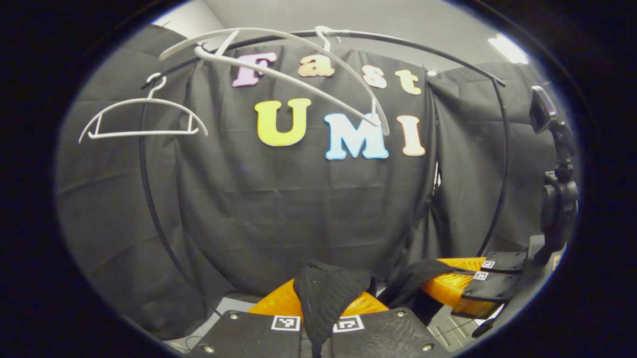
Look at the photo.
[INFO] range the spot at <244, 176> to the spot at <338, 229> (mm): 627
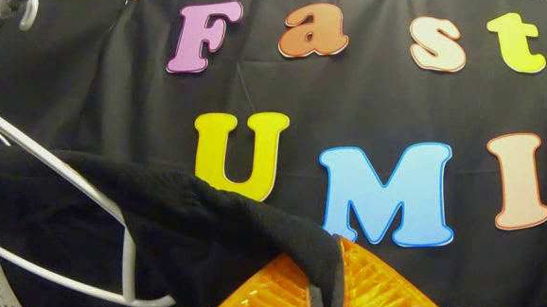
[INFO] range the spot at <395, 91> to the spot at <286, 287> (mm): 755
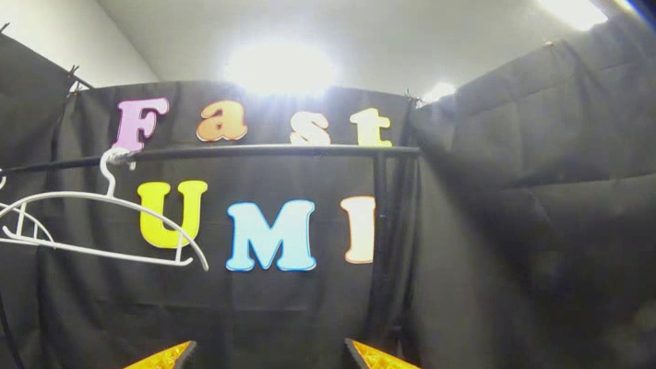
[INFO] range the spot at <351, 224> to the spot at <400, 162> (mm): 388
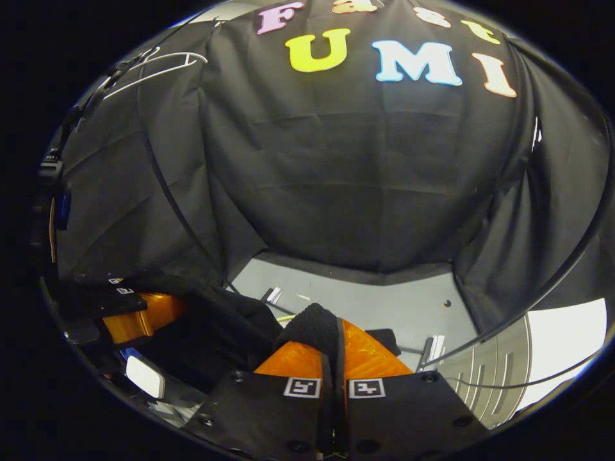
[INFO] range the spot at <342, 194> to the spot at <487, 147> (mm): 669
